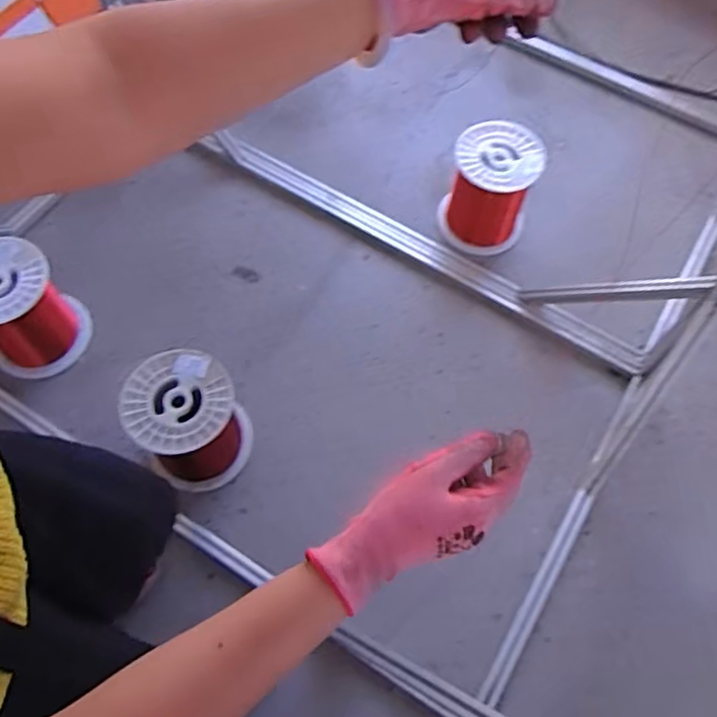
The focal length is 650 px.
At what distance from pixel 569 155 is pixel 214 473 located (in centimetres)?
121.5

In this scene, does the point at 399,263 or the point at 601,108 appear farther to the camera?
the point at 601,108

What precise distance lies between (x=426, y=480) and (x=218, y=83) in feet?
0.899

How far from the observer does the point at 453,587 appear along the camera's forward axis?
1296 mm

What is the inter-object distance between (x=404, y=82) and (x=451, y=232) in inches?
19.36

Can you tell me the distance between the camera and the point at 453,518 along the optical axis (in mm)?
417

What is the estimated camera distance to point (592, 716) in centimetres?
108.6

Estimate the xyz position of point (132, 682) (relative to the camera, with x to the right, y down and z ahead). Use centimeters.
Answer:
(-13.3, 19.1, 38.5)

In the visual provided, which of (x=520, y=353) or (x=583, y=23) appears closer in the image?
(x=520, y=353)

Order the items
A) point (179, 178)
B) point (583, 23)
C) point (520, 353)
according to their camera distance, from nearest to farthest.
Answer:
1. point (520, 353)
2. point (179, 178)
3. point (583, 23)

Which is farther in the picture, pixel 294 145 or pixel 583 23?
pixel 583 23

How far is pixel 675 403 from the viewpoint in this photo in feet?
4.522

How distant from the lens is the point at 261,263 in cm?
153.6

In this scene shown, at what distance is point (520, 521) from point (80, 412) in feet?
3.084

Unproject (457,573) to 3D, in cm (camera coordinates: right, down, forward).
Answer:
(19.9, 43.3, 131.5)

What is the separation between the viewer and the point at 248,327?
4.870 ft

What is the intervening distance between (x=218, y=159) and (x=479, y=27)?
1298 mm

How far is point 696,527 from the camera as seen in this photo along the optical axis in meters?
1.279

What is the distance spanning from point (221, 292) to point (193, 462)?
0.410 meters

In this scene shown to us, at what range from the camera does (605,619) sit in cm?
120.6

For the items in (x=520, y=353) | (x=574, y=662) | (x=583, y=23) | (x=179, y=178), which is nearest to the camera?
(x=574, y=662)

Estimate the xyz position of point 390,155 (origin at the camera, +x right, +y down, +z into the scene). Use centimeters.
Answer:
(8.1, -52.4, 168.2)

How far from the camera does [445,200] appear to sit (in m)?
1.618
